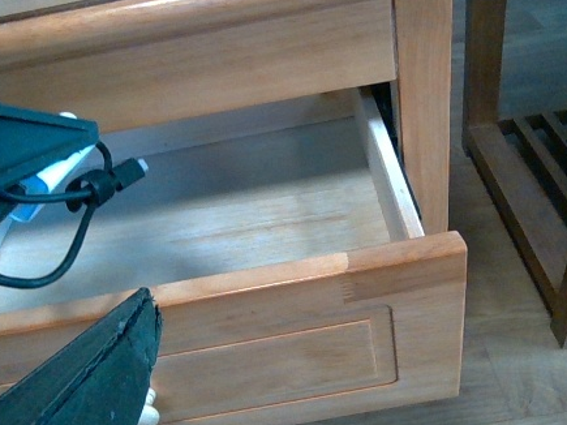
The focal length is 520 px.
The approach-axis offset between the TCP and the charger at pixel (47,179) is one hundred thirty-five millimetres.
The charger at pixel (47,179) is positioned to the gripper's left.
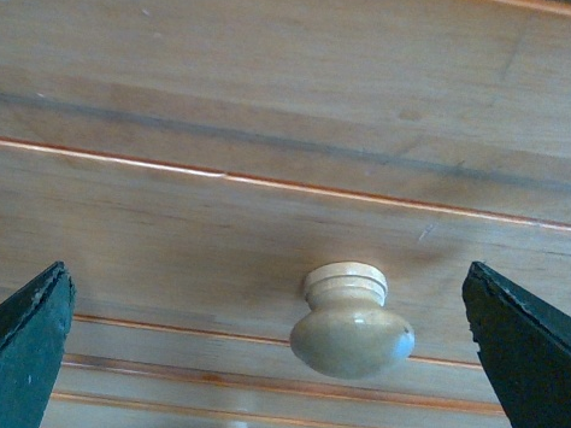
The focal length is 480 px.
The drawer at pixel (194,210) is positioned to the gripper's left.
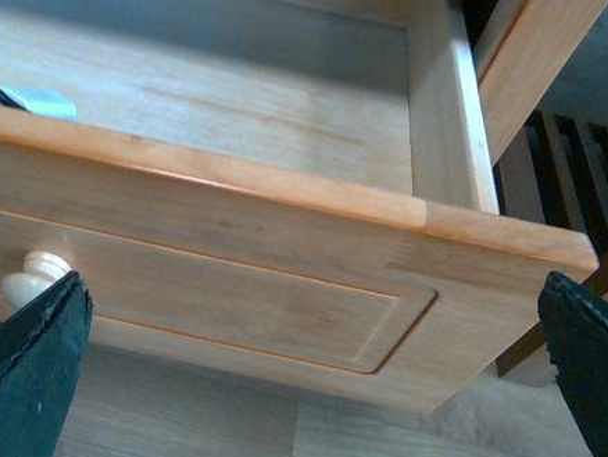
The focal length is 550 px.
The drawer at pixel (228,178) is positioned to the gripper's left.
